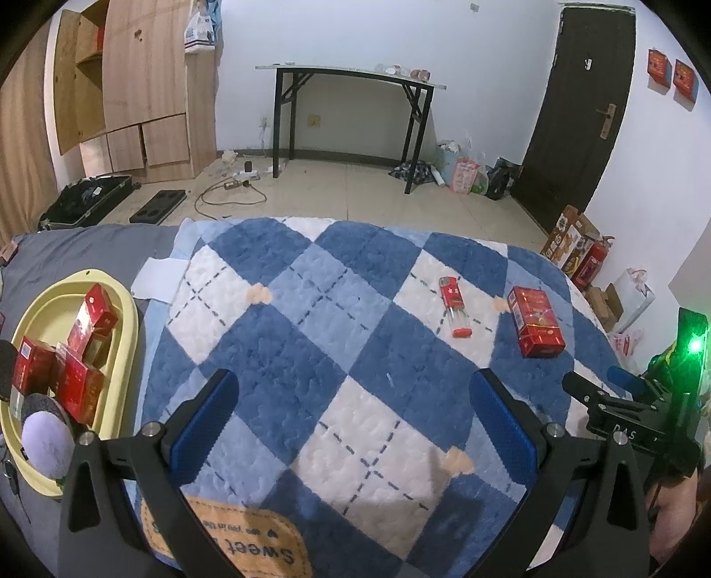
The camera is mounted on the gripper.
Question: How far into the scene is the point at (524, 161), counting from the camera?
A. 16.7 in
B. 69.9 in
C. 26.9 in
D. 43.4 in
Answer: B. 69.9 in

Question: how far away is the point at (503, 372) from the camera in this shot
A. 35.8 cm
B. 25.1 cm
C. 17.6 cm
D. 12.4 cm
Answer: B. 25.1 cm

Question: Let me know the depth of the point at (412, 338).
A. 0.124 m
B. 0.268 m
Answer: B. 0.268 m

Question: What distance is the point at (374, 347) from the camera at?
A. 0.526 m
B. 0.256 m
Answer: B. 0.256 m

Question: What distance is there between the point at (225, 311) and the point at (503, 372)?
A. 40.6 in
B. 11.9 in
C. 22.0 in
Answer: B. 11.9 in

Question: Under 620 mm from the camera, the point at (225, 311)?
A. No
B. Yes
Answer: B. Yes

